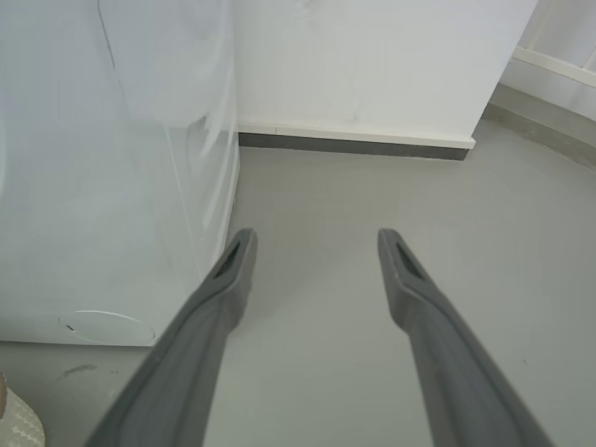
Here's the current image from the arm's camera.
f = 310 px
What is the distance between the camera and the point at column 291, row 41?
That's 71.5 cm.
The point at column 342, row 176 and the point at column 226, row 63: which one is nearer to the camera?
The nearer one is the point at column 226, row 63.
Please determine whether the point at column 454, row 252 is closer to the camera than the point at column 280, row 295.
no
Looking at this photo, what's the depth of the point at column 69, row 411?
I'd say 42.1 cm.
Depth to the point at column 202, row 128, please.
Somewhere near 39.9 cm.
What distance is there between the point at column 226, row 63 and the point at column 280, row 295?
About 45.1 cm apart.
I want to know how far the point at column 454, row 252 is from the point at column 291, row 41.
About 61.5 cm, straight-line.
